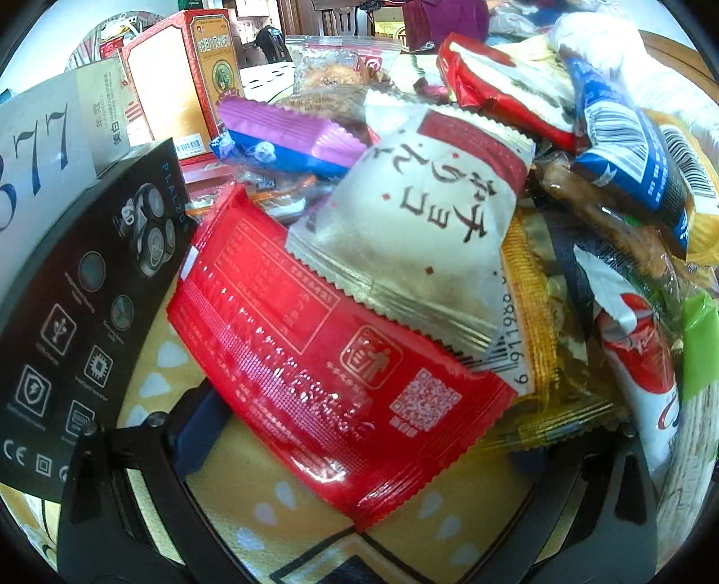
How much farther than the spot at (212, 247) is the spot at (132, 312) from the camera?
0.024 m
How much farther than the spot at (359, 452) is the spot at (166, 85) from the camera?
0.077 m
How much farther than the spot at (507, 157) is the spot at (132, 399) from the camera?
0.026 m
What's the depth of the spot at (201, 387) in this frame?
0.076 m
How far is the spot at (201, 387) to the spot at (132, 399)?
0.049 m
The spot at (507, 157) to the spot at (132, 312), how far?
0.158 m
